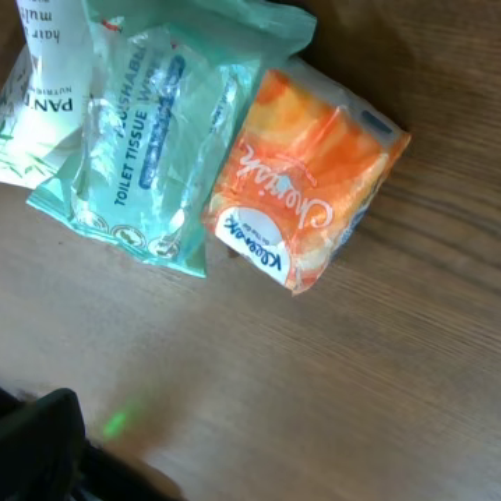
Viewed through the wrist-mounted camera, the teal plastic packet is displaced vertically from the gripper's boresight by 6.9 centimetres up.
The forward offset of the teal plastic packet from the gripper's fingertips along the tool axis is 8.9 centimetres.
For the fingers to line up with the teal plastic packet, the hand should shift 3.8 centimetres to the left.
